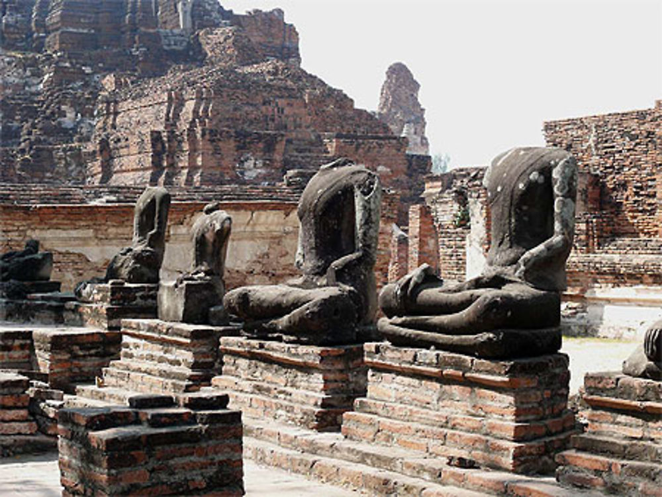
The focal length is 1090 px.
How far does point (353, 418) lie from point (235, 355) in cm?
128

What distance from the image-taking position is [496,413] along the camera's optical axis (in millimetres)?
5066

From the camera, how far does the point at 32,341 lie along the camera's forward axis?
855 centimetres

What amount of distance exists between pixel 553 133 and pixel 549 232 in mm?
15851

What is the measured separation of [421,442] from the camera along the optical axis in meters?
5.38

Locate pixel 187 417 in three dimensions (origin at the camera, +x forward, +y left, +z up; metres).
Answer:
(4.77, 0.63, -0.74)

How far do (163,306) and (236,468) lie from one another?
3.20 meters

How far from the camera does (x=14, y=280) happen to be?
11.0 m

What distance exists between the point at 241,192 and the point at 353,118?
15712mm

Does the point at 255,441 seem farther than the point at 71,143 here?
No

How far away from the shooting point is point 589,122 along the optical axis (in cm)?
2023

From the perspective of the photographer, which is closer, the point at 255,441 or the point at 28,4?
the point at 255,441

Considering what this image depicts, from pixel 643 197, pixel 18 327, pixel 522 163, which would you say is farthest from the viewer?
pixel 643 197

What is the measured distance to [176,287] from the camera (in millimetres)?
7613

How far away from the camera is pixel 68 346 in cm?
834

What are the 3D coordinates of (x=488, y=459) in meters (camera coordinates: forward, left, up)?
(5.01, -0.72, -0.97)

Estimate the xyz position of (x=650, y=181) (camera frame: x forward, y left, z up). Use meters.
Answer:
(19.58, -5.74, 1.20)

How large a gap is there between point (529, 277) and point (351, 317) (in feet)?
4.11

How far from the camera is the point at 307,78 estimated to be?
31.6 m

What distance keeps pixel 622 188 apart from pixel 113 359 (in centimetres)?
1350

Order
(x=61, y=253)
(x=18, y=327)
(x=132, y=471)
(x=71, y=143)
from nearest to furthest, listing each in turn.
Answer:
(x=132, y=471)
(x=18, y=327)
(x=61, y=253)
(x=71, y=143)

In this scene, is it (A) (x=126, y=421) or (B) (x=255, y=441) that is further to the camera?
(B) (x=255, y=441)

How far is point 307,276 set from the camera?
22.3 ft
